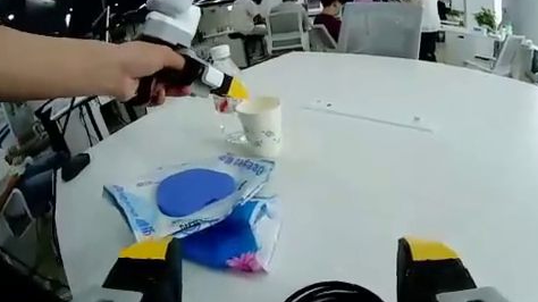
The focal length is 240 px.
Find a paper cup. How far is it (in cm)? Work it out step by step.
Location: (259, 114)
Edges: (243, 127), (281, 126)
Span in the image = √((281 - 243)² + (127 - 126)²) = 38 px
Real span ≈ 5.9 cm
Depth = focal length · real span / span in the image = 240 · 5.9 / 38 = 37.3 cm
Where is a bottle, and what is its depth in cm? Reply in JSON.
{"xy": [224, 105], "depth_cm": 40.8}
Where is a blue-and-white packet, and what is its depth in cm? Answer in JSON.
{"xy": [133, 195], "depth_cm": 23.8}
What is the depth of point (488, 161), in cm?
29.1
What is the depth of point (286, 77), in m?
0.796
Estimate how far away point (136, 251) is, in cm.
8.2
